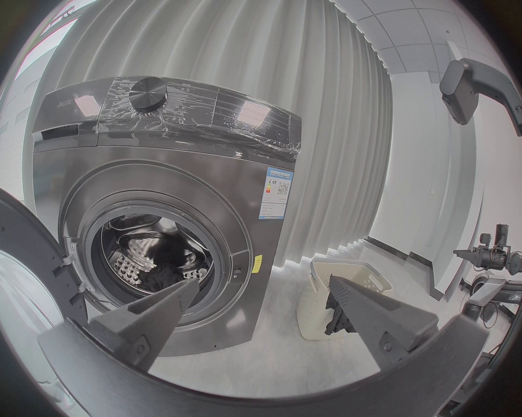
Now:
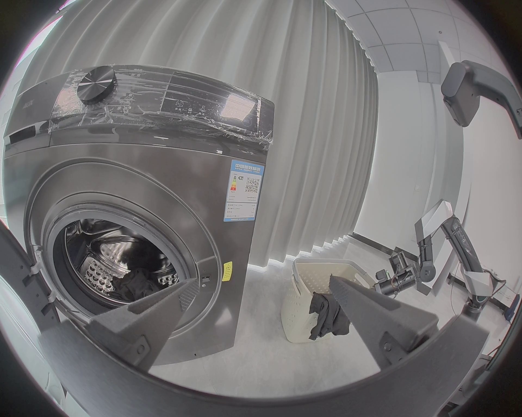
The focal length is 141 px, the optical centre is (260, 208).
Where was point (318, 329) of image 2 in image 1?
[333, 324]
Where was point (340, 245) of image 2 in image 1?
[355, 248]
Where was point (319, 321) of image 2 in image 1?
[334, 316]
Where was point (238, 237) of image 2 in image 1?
[268, 234]
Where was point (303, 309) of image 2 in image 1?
[320, 305]
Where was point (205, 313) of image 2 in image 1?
[232, 304]
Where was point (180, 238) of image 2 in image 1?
[220, 232]
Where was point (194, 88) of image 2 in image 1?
[237, 105]
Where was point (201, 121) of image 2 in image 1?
[245, 135]
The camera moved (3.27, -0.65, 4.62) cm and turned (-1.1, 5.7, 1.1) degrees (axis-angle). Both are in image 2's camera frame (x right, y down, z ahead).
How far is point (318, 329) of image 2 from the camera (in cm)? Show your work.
Same point in image 1: (333, 324)
Lens distortion: too large to triangulate
Depth by eye ~ 34.4 cm
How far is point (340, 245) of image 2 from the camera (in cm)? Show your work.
Same point in image 1: (355, 248)
Lens distortion: too large to triangulate
Depth by eye ~ 169.4 cm
